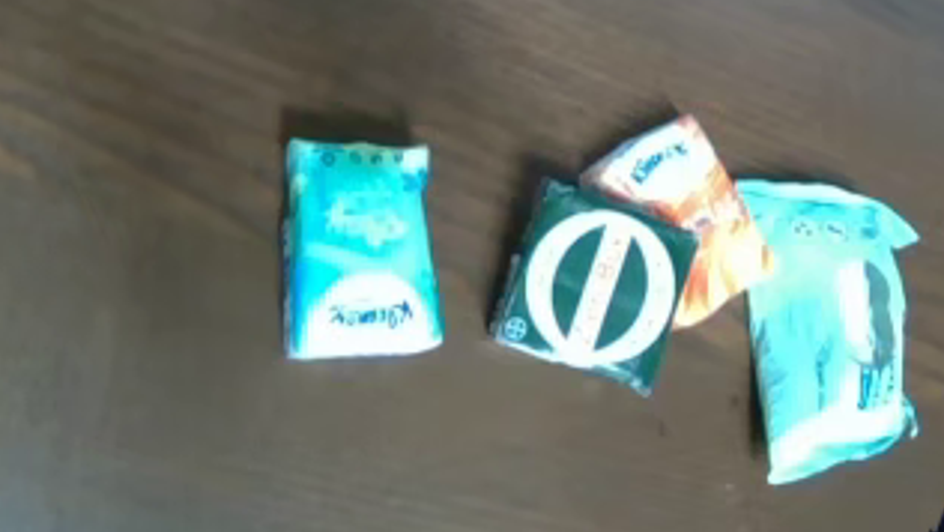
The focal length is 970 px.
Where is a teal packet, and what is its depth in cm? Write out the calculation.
Pixel: (359, 246)
Edges: (362, 141), (362, 357)
Size in the image = 357 - 141 = 216 px
Actual size ≈ 7.5 cm
Depth = focal length × actual size / size in the image = 970 × 7.5 / 216 = 33.7 cm
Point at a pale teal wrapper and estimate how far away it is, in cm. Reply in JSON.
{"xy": [831, 321], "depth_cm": 38.9}
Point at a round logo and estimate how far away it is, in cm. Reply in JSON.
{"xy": [595, 282], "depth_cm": 35.8}
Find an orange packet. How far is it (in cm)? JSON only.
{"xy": [667, 183], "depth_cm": 38.8}
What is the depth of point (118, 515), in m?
0.32
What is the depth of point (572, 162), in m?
0.41
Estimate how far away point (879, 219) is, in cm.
41.7
